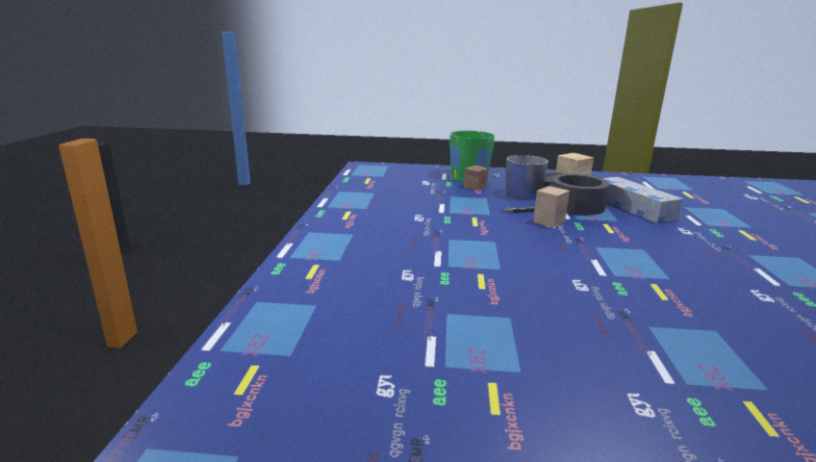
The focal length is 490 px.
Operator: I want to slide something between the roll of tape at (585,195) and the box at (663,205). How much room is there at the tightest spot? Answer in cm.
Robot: about 1.6 cm
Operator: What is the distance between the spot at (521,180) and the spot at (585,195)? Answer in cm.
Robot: about 12.3 cm
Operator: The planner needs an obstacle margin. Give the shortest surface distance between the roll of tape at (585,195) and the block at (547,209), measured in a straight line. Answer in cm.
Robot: about 4.2 cm
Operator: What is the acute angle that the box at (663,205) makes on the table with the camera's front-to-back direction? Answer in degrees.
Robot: about 24°
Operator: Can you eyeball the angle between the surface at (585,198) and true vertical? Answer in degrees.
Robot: about 0°
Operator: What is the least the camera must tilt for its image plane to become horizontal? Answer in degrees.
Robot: about 68°
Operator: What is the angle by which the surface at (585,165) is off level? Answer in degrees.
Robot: about 89°
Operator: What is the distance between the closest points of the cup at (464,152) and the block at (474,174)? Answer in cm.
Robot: about 1.2 cm
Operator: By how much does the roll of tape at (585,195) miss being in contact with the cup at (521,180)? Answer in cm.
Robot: about 1.7 cm
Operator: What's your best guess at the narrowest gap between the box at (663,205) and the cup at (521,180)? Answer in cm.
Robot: about 9.7 cm
